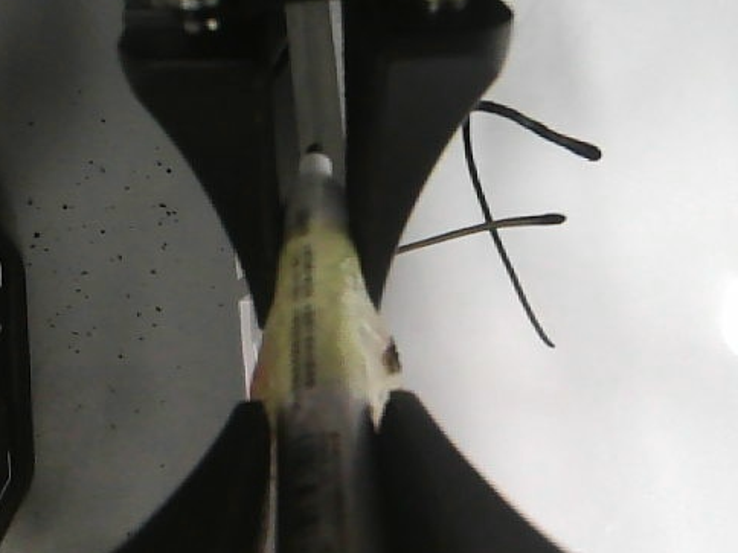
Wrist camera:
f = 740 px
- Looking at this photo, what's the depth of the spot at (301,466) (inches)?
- 4.1 inches.
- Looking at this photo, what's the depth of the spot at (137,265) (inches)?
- 42.4 inches.
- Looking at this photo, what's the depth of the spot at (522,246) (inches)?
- 10.4 inches.
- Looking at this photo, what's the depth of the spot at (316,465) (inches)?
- 4.0 inches.
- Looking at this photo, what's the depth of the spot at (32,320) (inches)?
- 39.9 inches.
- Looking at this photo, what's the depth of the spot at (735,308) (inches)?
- 9.0 inches.
